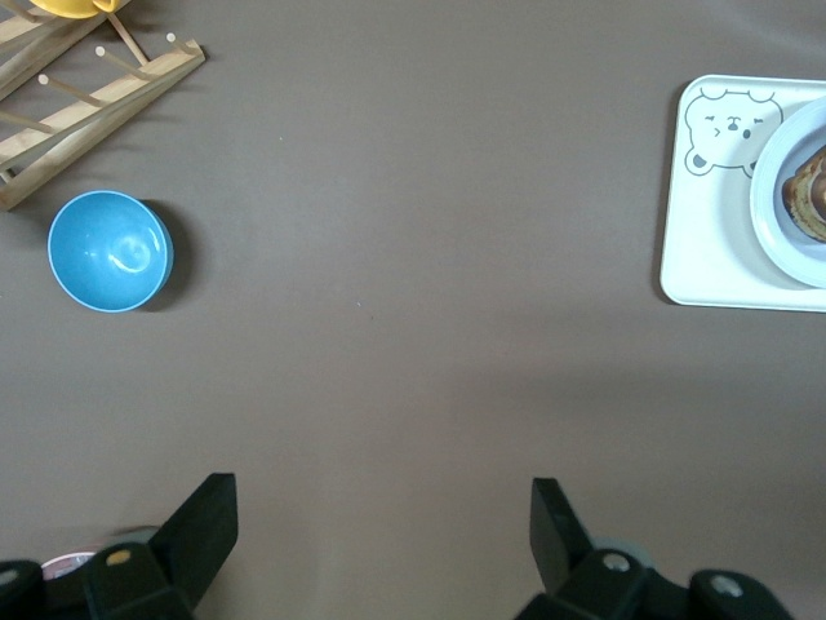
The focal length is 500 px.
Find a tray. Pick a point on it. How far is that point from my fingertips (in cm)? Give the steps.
Where the fingertips would meet: at (385, 505), depth ≈ 16.4 cm
Tray: at (723, 278), depth ≈ 60.6 cm
Forward = object depth − fingertip depth = 60.6 − 16.4 = 44.2 cm
Right of the fingertips ≈ 38.4 cm
Down from the fingertips ≈ -10.8 cm
Distance = √(forward² + right² + down²) = √(44.2² + 38.4² + (-10.8)²) = 59.5 cm
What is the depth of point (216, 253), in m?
0.606
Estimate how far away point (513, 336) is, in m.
0.617
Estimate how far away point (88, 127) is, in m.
0.561
